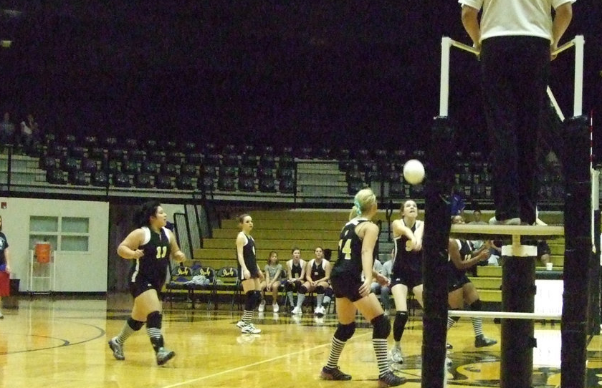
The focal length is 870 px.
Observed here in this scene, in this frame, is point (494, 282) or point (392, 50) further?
point (392, 50)

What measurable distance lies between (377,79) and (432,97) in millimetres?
1911

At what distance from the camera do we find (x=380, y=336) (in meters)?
8.20

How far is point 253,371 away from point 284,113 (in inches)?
808

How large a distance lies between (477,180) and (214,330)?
11.8m

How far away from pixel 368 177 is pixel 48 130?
10.2 meters

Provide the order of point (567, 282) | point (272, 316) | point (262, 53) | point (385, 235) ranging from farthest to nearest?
point (262, 53) → point (385, 235) → point (272, 316) → point (567, 282)

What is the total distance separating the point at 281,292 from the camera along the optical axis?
70.5 feet

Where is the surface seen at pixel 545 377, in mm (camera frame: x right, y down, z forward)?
(2345, 1763, 8269)

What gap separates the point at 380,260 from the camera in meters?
21.1

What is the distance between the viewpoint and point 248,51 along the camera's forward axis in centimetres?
2658

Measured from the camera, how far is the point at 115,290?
90.3ft

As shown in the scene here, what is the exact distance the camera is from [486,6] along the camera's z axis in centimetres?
426

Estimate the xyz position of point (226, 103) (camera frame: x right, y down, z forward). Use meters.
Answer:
(-2.44, -2.99, 29.03)

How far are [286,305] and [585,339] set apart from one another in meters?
16.5

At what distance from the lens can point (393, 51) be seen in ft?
85.8

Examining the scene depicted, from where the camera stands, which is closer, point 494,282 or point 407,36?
point 494,282

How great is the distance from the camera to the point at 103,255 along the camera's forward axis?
83.6 feet

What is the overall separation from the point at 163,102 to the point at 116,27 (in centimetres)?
425

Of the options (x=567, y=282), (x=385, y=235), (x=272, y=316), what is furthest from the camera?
(x=385, y=235)

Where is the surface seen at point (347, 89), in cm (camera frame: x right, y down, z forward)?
(151, -339, 2839)

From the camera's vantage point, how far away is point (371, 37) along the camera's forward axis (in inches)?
967

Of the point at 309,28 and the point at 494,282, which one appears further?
the point at 309,28
